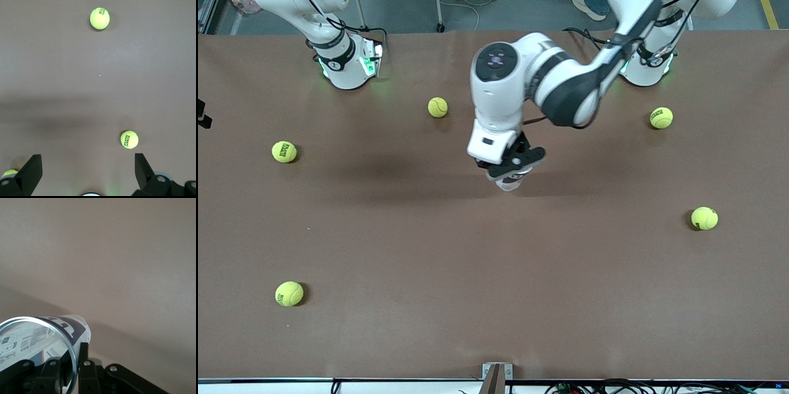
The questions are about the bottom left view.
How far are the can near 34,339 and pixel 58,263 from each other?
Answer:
about 0.231 m
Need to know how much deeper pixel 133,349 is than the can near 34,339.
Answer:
about 0.209 m
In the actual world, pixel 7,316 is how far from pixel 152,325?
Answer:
about 0.364 m
